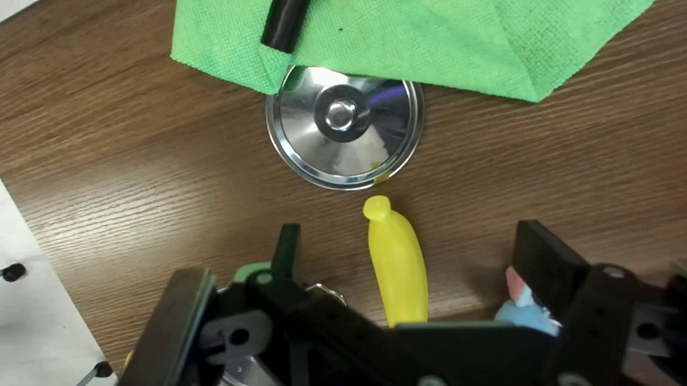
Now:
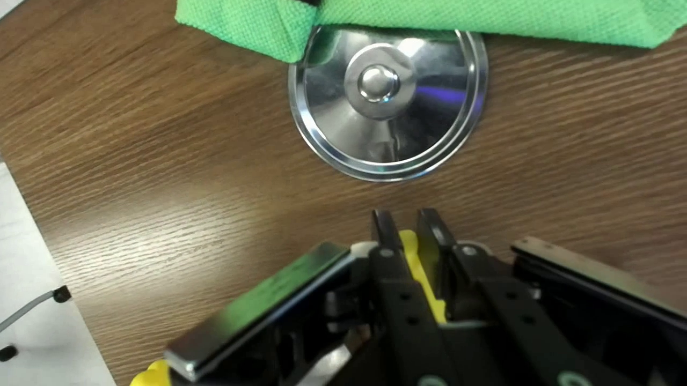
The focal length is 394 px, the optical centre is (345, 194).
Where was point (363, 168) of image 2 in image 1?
[327, 179]
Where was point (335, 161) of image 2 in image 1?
[305, 173]
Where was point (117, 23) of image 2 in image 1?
[108, 46]
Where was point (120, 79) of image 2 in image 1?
[111, 95]
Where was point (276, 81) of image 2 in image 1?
[255, 105]
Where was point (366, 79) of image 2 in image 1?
[331, 111]
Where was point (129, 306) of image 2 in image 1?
[119, 291]
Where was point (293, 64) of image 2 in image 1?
[271, 95]
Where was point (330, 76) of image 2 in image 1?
[301, 106]
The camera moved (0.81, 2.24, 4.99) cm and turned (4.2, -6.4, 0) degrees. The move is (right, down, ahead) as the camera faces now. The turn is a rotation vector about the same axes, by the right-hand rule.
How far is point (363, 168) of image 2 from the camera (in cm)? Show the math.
Same point in image 1: (327, 179)
Lens distortion: small
Corrected for the turn = (327, 179) rotated by (-4.2, 6.4, 0) degrees = (371, 208)
Shift in y = 208 - 168 = 40 px
Pixels from centre = 208 - 194 = 14 px
Depth = (focal length * move down - pixels from centre * move ahead) / shift = (394 * 2.24 - 14 * 4.99) / 40 = (882.56 - 69.86) / 40 = 812.7 / 40 = 20.3 cm
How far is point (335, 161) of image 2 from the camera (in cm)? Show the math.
Same point in image 1: (305, 173)
Lens distortion: small
Corrected for the turn = (305, 173) rotated by (-4.2, 6.4, 0) degrees = (349, 202)
Shift in y = 202 - 161 = 41 px
Pixels from centre = 202 - 194 = 8 px
Depth = (focal length * move down - pixels from centre * move ahead) / shift = (394 * 2.24 - 8 * 4.99) / 41 = (882.56 - 39.92) / 41 = 842.64 / 41 = 20.6 cm
